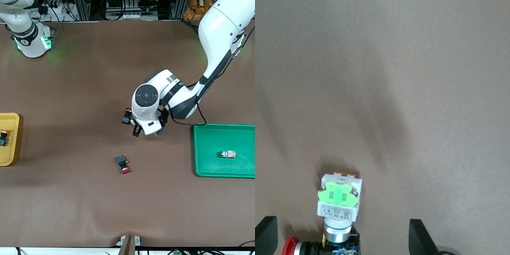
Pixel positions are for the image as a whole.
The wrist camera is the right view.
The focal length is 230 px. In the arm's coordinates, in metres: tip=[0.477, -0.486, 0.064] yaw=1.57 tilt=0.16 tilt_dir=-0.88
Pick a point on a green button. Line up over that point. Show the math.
Green button: pixel (339, 205)
Going straight down, the gripper lands at: (352, 206)
Offset right in the image ≈ -0.012 m
Offset up in the image ≈ 0.000 m
Image right, in the arm's axes = (cos(yaw), sin(yaw)) = (cos(1.57), sin(1.57)) = (0.001, 1.000)
Image up, in the arm's axes = (-sin(yaw), cos(yaw)) = (-1.000, 0.001)
Move = offset right × image right + offset up × image up = -0.012 × (0.001, 1.000) + 0.000 × (-1.000, 0.001) = (0.000, -0.012) m
New position = tip + move = (0.477, -0.486) + (0.000, -0.012) = (0.477, -0.498) m
Length of the move = √(0.000² + (-0.012)²) = 0.012 m
Already lined up (within 0.02 m)? 0.012 < 0.02, so yes
